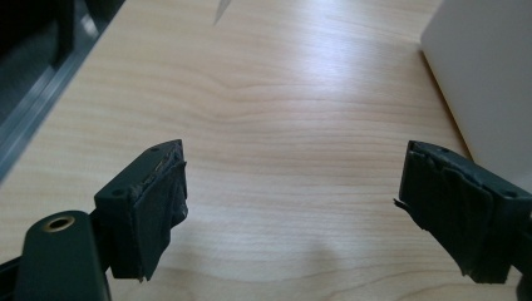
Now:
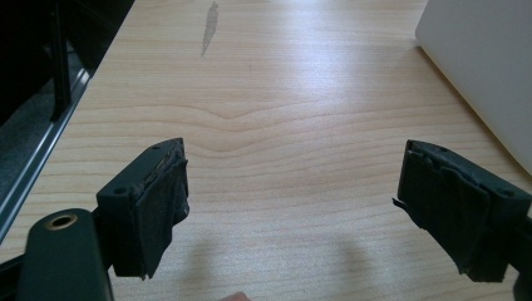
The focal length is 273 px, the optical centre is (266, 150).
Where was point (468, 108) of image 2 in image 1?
[451, 115]
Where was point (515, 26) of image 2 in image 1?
[504, 47]
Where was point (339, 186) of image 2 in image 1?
[320, 164]
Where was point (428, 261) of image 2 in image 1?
[382, 238]
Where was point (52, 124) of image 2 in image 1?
[50, 67]
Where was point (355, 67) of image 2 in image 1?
[357, 59]
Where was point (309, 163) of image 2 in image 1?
[297, 140]
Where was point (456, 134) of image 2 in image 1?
[433, 137]
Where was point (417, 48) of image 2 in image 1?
[418, 51]
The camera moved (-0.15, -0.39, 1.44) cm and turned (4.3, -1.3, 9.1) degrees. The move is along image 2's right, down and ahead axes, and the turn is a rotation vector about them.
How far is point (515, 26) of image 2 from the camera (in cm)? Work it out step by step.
Same point in image 1: (504, 47)
Lens distortion: small
With the camera's turn undone = (504, 47) rotated by (-4.3, 1.3, -9.1) degrees = (490, 32)
Disparity in x = 490 - 515 = -25 px
Pixels from centre = 490 - 266 = 224 px
Depth = (focal length * move right - pixels from centre * move ahead) / disparity = (273 * (-0.15) - 224 * 1.44) / (-25) = (-40.95 - 322.56) / (-25) = -363.51 / (-25) = 14.5 cm
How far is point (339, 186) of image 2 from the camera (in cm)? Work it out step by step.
Same point in image 1: (320, 164)
Lens distortion: small
With the camera's turn undone = (320, 164) rotated by (-4.3, 1.3, -9.1) degrees = (330, 175)
Disparity in y = 175 - 186 = -11 px
Pixels from centre = 175 - 150 = 25 px
Depth = (focal length * move down - pixels from centre * move ahead) / disparity = (273 * (-0.39) - 25 * 1.44) / (-11) = (-106.47 - 36) / (-11) = -142.47 / (-11) = 13.0 cm
